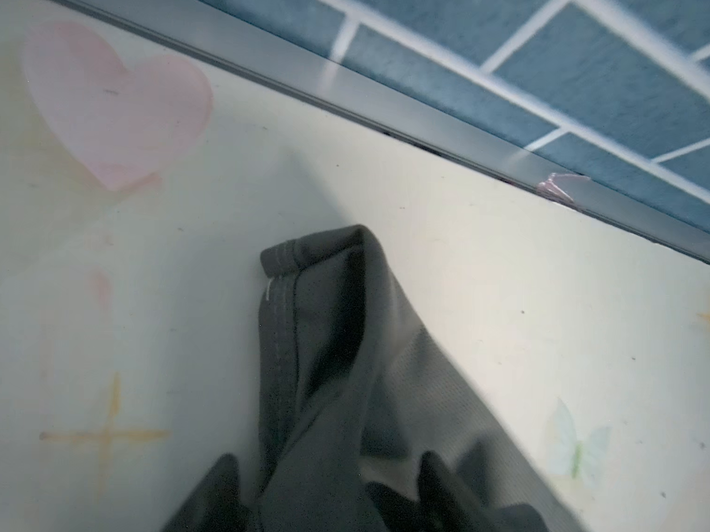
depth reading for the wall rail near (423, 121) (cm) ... 17
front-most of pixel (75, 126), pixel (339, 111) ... pixel (75, 126)
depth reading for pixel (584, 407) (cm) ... 16
